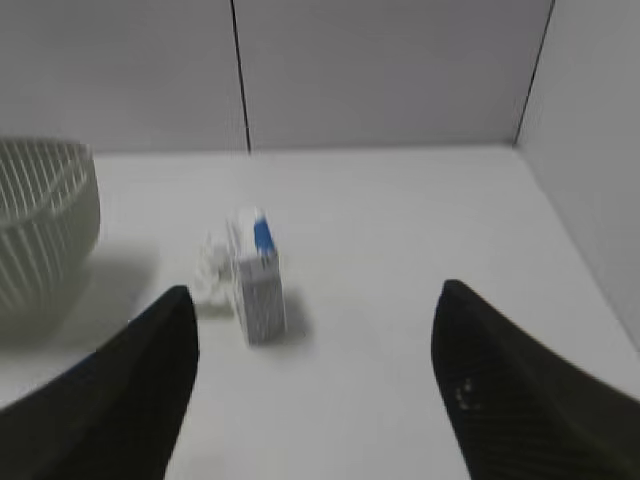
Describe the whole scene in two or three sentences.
A small box-like item with a blue patch stands on a pale surface, with a crumpled whitish item beside it. Part of a ribbed, light grey container shows at the left edge, and plain grey panels rise behind and to the right. Two dark gripper fingers reach in from the bottom of the view.
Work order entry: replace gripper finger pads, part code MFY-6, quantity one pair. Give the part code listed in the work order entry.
MFY-6
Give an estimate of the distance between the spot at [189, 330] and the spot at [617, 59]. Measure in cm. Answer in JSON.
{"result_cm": 50.6}
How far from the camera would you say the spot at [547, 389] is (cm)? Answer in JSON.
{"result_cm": 7.5}
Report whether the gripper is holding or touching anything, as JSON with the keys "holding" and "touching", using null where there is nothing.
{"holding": null, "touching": null}
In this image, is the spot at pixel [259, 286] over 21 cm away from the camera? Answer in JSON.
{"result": true}
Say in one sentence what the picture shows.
The picture shows two dark gripper fingers open over a pale surface with a small box-like item, a crumpled whitish item and part of a ribbed container on it.
